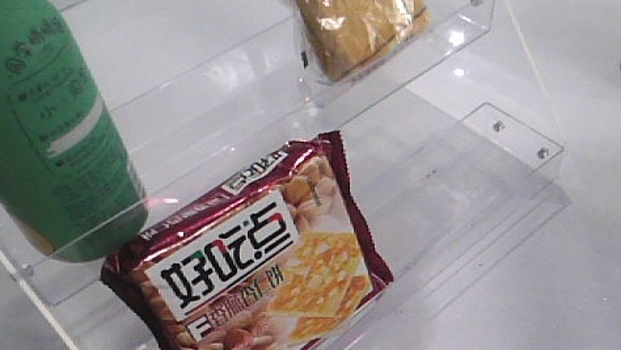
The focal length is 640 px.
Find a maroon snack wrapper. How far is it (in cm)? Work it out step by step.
Location: (249, 274)
Edge pixels: (158, 341), (355, 201)
Apparent size = √((355 - 158)² + (341 - 201)²) = 242 px
Real size ≈ 13.6 cm
Distance from the camera = focal length × real size / apparent size = 640 × 13.6 / 242 = 36.0 cm
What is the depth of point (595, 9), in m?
0.64
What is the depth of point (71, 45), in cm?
27.9
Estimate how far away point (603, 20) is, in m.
0.63
